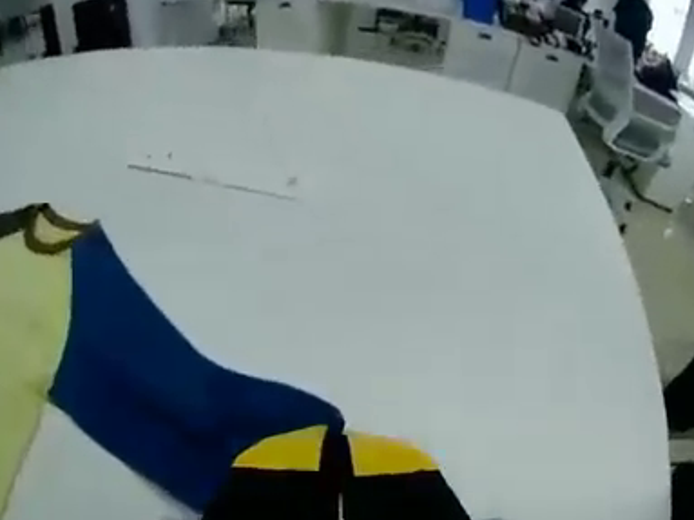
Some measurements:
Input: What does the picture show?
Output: A gripper with black and yellow fingers is at the sleeve of a garment lying on a white table in an office-like room.
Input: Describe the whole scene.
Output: A large white table fills most of the view, with a pale yellow and blue garment lying at its left side. The gripper's black and yellow fingers reach in from the bottom, next to the end of the blue sleeve. Behind the table are white cabinets and an office chair.
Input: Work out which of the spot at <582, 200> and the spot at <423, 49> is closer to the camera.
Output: the spot at <582, 200>
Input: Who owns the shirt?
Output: The photo can't tell.
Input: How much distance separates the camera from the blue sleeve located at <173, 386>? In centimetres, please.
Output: ~27.9 cm
